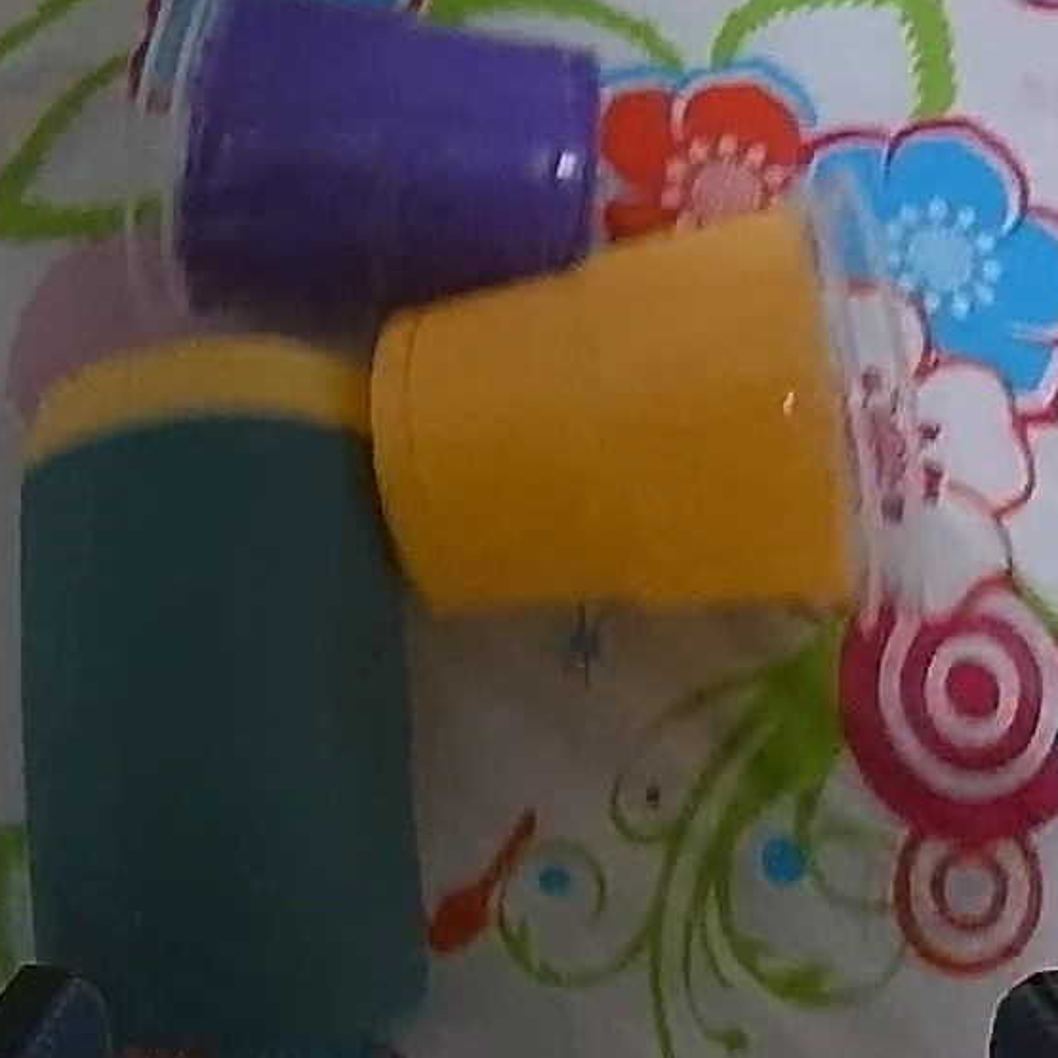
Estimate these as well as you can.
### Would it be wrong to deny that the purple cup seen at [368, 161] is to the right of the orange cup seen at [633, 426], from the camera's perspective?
no

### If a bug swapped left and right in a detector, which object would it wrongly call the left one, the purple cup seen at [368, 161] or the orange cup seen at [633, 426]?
the orange cup

